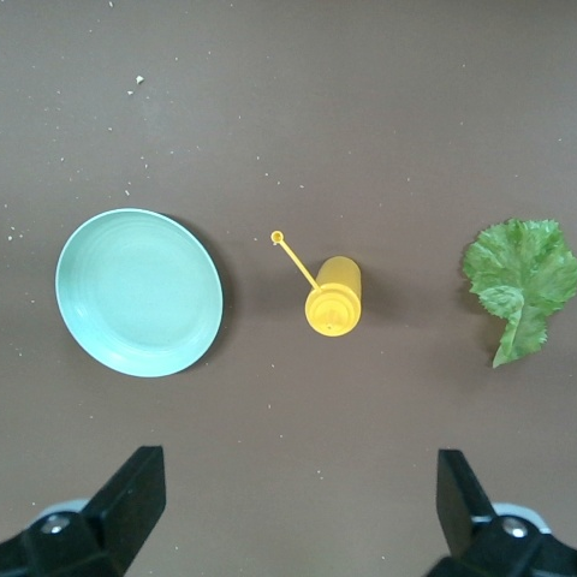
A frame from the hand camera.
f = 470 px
> In gripper coordinates, how is the green lettuce leaf at pixel (x=521, y=267) offset from the fingertips?
216 millimeters to the right, 45 millimeters up and 348 millimeters forward.
> How far in front of the end effector tip, along its axis, is the yellow squeeze bottle at pixel (x=334, y=309)?
226 millimeters forward.
> how far sideways is the plate at pixel (x=138, y=293) from the tool tip
219 millimeters to the left.
> In the wrist cam, what up/down offset separates the end effector's pointing axis from the yellow squeeze bottle at pixel (x=334, y=309)?
Roughly 18 millimeters up.
